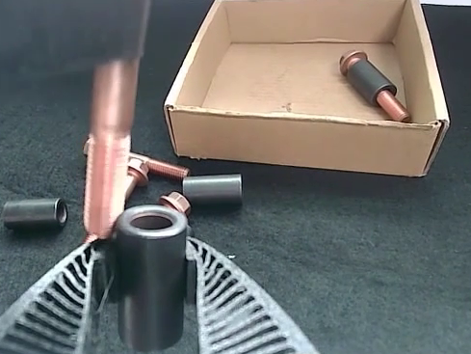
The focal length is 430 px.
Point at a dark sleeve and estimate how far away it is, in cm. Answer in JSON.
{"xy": [150, 283], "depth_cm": 11.7}
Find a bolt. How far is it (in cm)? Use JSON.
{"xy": [114, 133], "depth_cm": 11.1}
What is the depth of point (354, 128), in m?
0.243
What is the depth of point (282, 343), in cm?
8.8
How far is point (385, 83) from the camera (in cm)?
29.4
